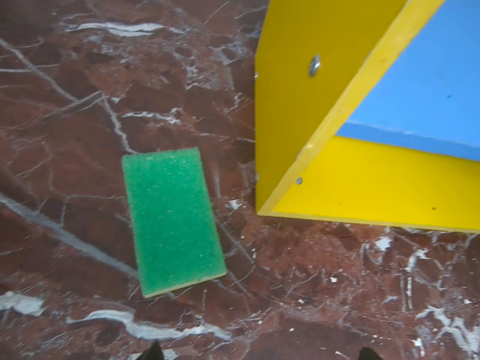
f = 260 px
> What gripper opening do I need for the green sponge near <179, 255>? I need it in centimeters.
6.5
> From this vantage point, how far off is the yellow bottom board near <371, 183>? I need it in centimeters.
29.9
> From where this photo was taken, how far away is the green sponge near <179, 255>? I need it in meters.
0.213
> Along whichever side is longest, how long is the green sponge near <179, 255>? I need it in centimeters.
11.4
